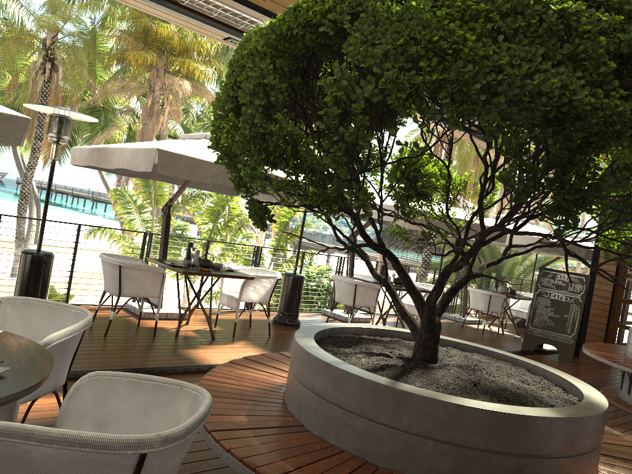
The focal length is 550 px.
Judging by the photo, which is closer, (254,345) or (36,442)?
(36,442)

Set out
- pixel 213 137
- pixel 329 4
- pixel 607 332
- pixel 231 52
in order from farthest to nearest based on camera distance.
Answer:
pixel 231 52 → pixel 607 332 → pixel 213 137 → pixel 329 4

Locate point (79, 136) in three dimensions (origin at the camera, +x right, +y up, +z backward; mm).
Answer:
(-12779, 4863, -29622)

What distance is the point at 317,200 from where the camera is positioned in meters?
2.00

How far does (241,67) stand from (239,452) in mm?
1514

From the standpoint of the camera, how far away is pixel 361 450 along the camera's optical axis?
2294 mm

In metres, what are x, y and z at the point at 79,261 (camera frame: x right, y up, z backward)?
(-11.02, -1.65, -25.48)

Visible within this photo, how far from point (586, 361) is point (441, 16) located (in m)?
8.71

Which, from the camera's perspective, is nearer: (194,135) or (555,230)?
(555,230)

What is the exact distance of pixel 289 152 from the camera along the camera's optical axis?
1.93 m

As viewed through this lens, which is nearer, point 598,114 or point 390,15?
point 598,114

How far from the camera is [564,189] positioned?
1.65 metres

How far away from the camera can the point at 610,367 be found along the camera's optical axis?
342 inches

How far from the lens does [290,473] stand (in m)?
2.04

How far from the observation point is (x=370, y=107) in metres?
3.46

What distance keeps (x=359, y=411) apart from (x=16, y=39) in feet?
67.3

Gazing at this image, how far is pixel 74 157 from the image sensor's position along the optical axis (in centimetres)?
635

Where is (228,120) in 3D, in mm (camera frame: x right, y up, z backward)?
(-371, 450, -2323)

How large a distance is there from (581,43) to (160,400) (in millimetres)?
1881

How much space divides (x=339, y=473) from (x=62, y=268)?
23.1 m

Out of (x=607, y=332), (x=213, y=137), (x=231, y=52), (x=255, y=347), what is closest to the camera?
(x=213, y=137)

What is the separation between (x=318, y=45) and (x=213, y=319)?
17.7 feet

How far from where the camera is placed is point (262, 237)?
31873 mm
